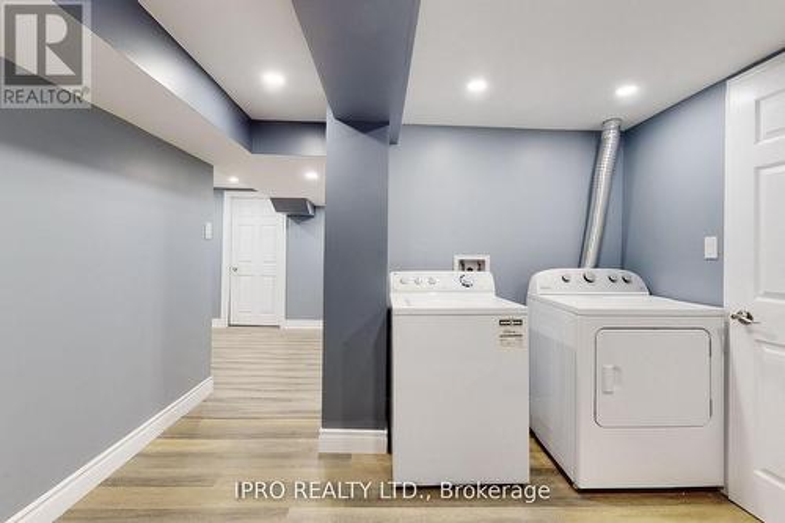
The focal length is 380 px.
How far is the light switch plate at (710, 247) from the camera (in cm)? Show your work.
Opposite edges: (711, 235), (711, 259)
Physical size: about 12.7 cm
Size in pixels = 259 - 235 = 24 px
Distance = focal length * physical size / size in pixels = 380 * 12.7 / 24 = 201.1 cm
